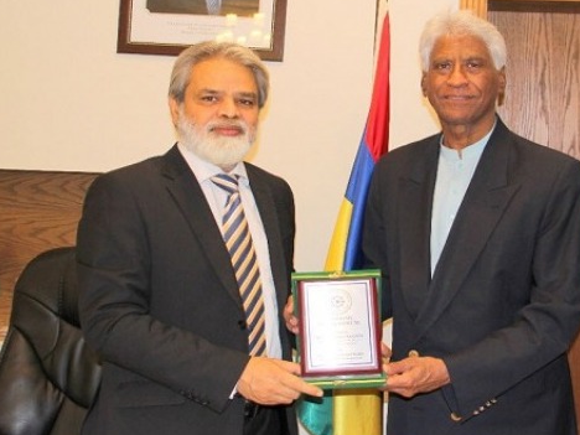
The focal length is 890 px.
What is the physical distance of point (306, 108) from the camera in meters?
3.30

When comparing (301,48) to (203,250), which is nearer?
(203,250)

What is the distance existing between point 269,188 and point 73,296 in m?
0.62

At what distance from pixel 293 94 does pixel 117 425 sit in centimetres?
163

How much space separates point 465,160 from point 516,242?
308mm

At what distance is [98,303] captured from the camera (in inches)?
81.3

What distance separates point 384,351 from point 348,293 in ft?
1.67

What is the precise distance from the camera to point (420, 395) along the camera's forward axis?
230cm

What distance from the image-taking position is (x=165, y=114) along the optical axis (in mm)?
3335

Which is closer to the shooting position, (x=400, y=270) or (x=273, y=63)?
(x=400, y=270)

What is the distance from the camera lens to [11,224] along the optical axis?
11.9ft

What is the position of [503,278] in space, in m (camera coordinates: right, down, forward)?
(0.54, 0.15, 2.24)

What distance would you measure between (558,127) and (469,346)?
1595 mm

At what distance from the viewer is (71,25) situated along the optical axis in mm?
3340

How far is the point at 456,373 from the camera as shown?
6.95 ft

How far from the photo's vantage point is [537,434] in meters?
2.19

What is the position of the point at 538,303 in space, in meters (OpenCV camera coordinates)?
(0.62, 0.21, 2.21)

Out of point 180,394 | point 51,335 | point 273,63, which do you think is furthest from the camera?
point 273,63

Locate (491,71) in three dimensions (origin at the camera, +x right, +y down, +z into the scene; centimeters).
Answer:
(54, -40, 241)

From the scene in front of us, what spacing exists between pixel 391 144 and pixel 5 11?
1542 millimetres

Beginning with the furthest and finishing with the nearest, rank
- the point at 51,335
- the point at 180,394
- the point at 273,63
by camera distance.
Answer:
the point at 273,63
the point at 51,335
the point at 180,394

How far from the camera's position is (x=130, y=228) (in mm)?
2089

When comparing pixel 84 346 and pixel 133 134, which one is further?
pixel 133 134
